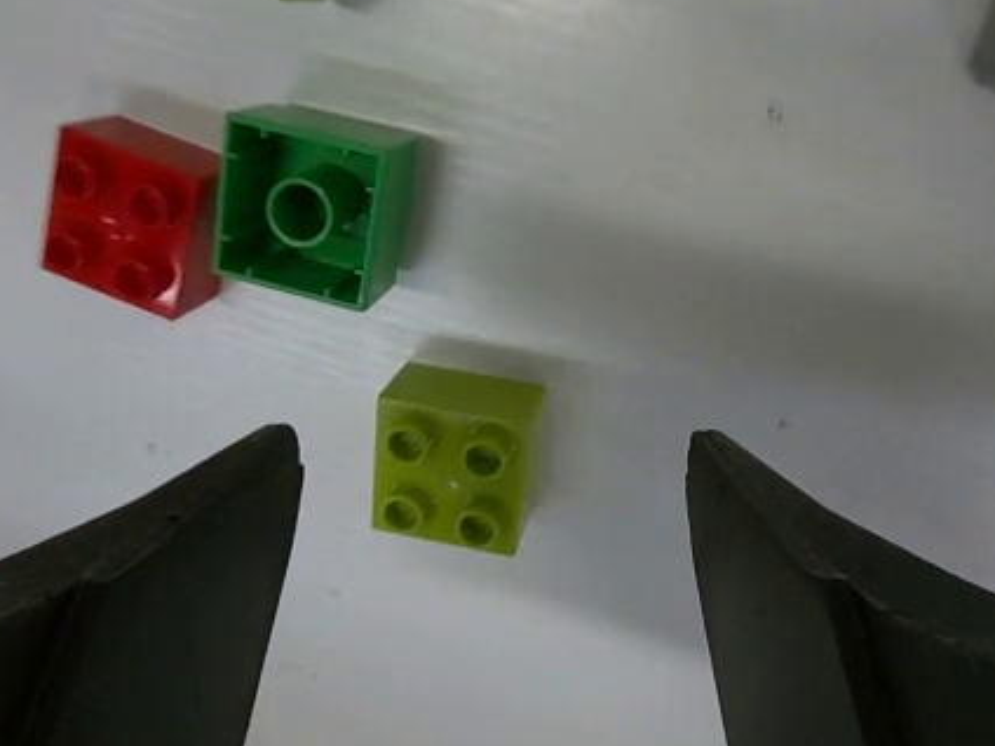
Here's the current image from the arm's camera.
Operator: To move the red brick @ (130, 214) onto the spot of the green brick @ (317, 207) by the shortest path, which way does it go in the image, left or right?
Options: left | right
Robot: right
Operator: Where would you grab the green brick @ (317, 207), its left or right side, to pull it out toward the nearest side edge of the image?
Options: right | left
Robot: left
Operator: Treated as a south-up map, would the yellow-green brick @ (461, 460) lie to the north of the green brick @ (317, 207)?
Options: no | yes
Robot: yes
Operator: To push the red brick @ (130, 214) off the farther of the photo's left and right edges, which side of it do I poke, left or right?
Options: right | left
Robot: left
